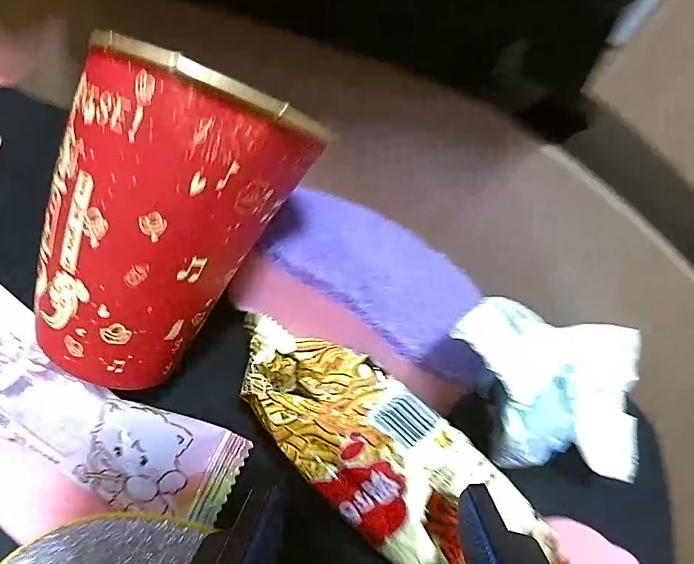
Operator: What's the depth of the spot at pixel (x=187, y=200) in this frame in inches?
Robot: The spot at pixel (x=187, y=200) sits about 3.7 in away.
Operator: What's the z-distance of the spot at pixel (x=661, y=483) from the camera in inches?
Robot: The camera is 7.4 in from the spot at pixel (x=661, y=483).
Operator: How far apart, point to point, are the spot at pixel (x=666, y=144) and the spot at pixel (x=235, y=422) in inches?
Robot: approx 7.6 in
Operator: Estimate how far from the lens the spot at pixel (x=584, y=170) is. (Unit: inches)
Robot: Depth: 6.6 in.
